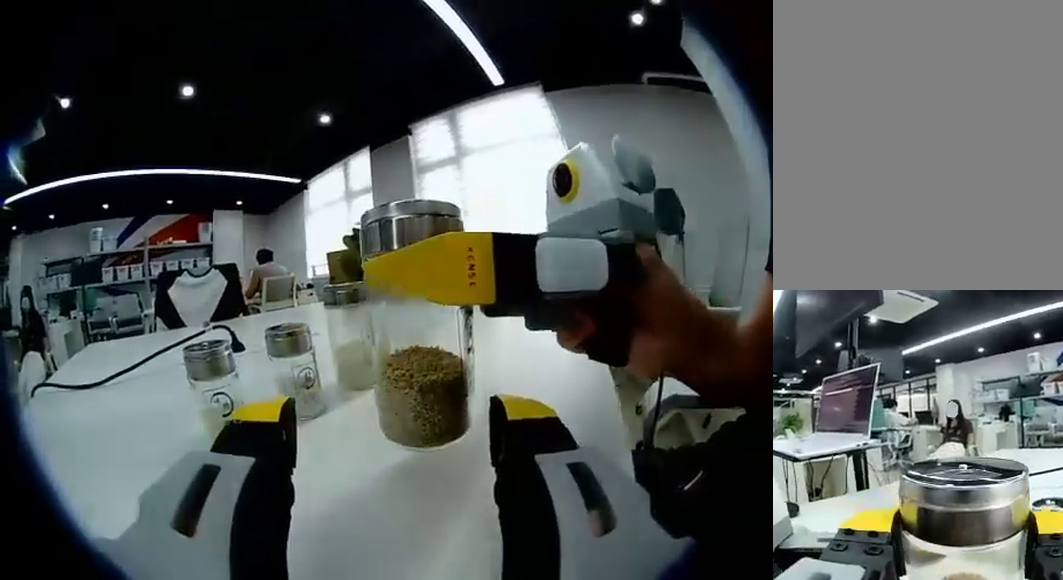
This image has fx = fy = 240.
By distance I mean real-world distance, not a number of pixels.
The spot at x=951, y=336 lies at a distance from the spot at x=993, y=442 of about 7.6 feet.
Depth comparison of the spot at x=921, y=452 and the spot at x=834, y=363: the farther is the spot at x=834, y=363.
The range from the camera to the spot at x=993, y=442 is 11.7 feet.
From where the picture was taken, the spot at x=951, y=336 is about 14.8 feet away.
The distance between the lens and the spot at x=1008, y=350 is 16.8 feet.
